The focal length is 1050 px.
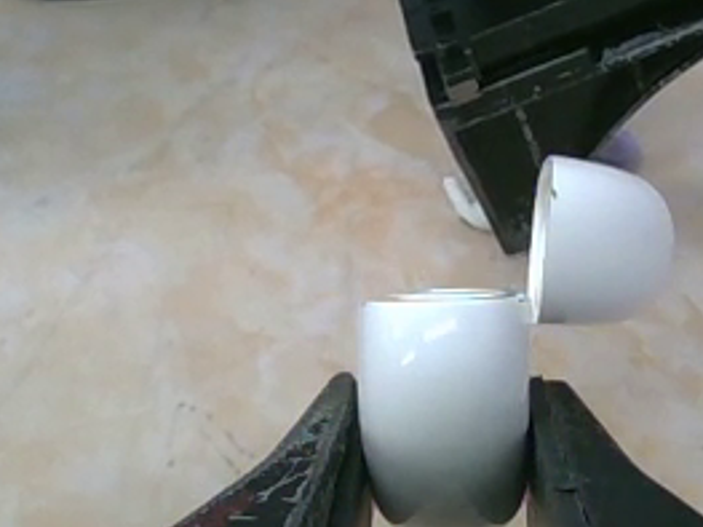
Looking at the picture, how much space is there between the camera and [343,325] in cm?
36.8

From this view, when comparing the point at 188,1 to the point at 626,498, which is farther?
the point at 188,1

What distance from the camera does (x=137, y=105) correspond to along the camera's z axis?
0.45 meters

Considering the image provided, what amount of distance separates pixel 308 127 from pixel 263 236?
0.06m

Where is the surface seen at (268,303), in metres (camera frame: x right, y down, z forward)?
(-0.028, 0.014, 0.376)

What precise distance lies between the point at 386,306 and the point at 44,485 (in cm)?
24.6

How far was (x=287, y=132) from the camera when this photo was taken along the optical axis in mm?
430

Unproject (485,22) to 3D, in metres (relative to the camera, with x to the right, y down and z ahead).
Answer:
(0.039, -0.069, 0.298)

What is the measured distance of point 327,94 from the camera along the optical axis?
44.3 cm

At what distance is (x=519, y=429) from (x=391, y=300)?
0.070 feet

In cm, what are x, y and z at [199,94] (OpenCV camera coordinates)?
(-6.2, -7.0, 44.7)

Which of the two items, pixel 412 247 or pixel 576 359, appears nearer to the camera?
pixel 576 359

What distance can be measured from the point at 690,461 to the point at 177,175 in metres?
0.22

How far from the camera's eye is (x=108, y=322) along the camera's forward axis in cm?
37.4

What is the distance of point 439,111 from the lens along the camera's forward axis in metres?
0.31

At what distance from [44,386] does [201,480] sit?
6.6cm

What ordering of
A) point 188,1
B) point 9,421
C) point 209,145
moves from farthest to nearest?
point 188,1, point 209,145, point 9,421

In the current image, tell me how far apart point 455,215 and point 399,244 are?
2.5 cm

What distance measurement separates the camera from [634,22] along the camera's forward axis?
0.30 m

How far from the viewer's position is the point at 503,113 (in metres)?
0.31

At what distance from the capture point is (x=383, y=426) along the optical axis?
0.388ft

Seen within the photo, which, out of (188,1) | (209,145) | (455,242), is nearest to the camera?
(455,242)
